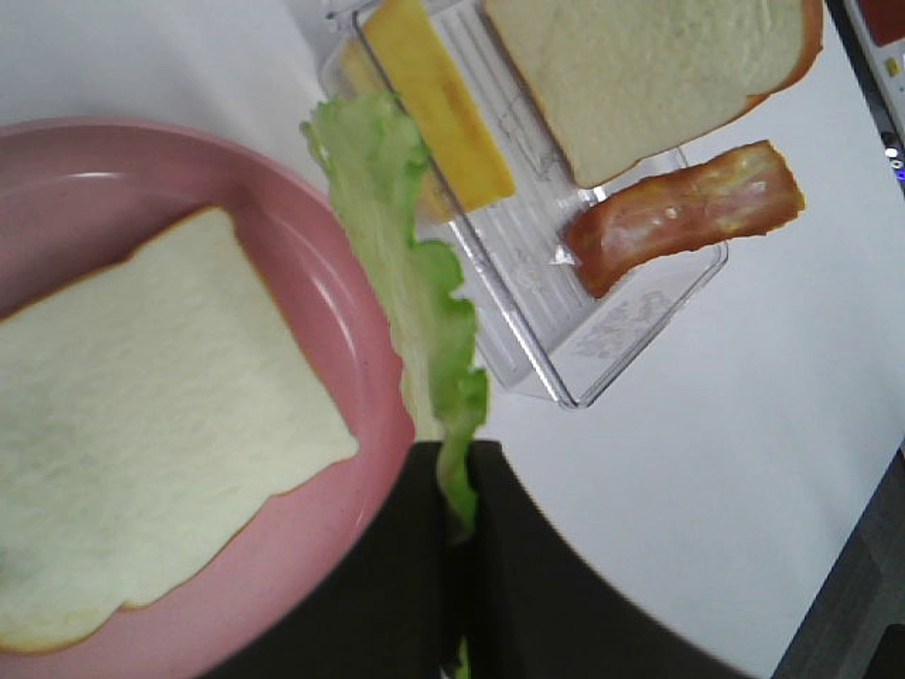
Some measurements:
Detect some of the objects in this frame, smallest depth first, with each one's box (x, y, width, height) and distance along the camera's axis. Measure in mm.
white bread slice: [0, 209, 356, 442]; 229 mm
pink plate: [0, 119, 413, 560]; 239 mm
yellow cheese slice: [344, 0, 171, 211]; 246 mm
white bread slice: [485, 0, 338, 187]; 322 mm
bacon strip: [564, 140, 241, 157]; 334 mm
clear plastic tray: [328, 0, 400, 407]; 353 mm

